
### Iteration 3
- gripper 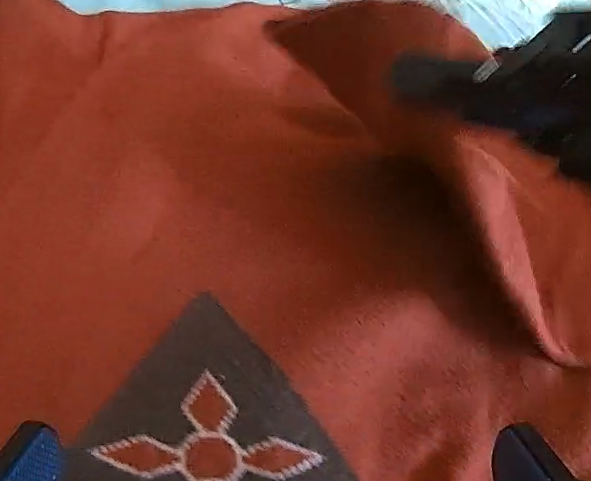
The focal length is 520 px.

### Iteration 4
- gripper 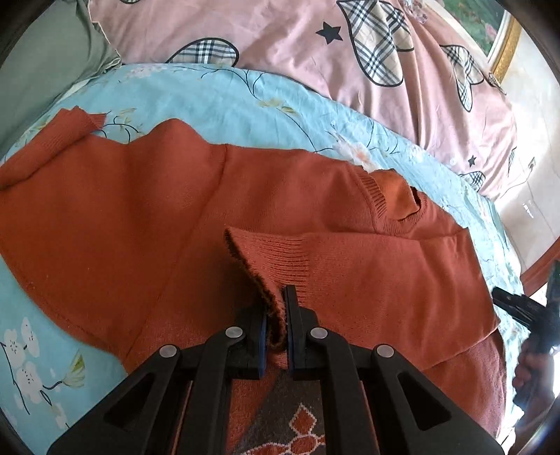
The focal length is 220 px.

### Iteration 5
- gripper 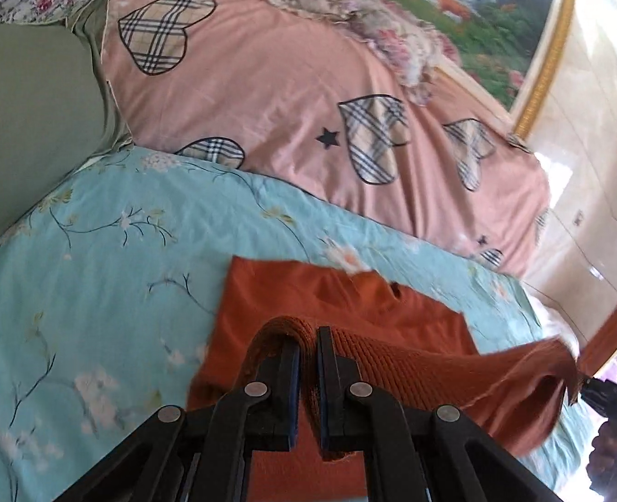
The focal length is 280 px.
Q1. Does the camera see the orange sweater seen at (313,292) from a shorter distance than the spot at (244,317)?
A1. Nope.

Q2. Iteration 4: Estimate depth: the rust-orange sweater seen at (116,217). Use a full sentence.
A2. From the lens, the rust-orange sweater seen at (116,217) is about 126 mm away.

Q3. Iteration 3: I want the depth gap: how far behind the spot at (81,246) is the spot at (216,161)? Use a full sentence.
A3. The range offset of the spot at (216,161) beyond the spot at (81,246) is 52 mm.

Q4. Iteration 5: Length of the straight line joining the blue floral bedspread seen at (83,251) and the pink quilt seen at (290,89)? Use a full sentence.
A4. The segment joining the blue floral bedspread seen at (83,251) and the pink quilt seen at (290,89) has a length of 429 mm.

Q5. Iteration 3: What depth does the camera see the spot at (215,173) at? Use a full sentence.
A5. The photo places the spot at (215,173) at a depth of 233 mm.

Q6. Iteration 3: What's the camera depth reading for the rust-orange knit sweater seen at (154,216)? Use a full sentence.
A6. Along the camera's viewing axis, the rust-orange knit sweater seen at (154,216) is 208 mm out.

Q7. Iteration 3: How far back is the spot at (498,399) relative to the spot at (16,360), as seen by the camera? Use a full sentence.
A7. The spot at (498,399) is more remote from the camera than the spot at (16,360) by 56 mm.

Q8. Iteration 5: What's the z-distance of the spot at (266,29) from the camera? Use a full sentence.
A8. Seen from the camera, the spot at (266,29) lies at a depth of 403 mm.

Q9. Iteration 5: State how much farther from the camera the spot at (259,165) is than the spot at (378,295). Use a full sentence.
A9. The offset in depth of the spot at (259,165) relative to the spot at (378,295) is 94 mm.

